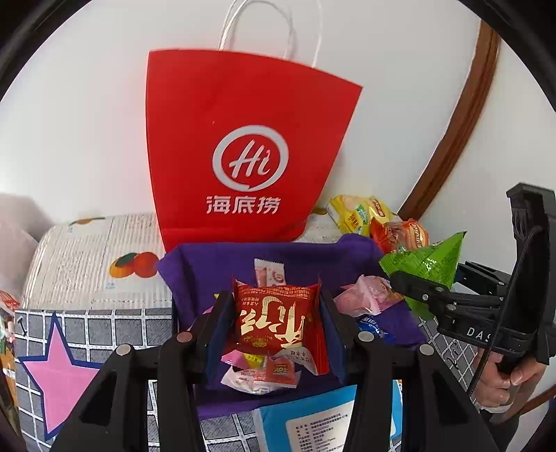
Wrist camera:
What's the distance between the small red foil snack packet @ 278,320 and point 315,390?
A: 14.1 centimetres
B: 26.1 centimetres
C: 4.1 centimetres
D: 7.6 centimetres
A
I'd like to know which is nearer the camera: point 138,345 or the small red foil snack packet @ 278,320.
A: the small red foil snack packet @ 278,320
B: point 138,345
A
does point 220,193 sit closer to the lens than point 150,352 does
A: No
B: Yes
A
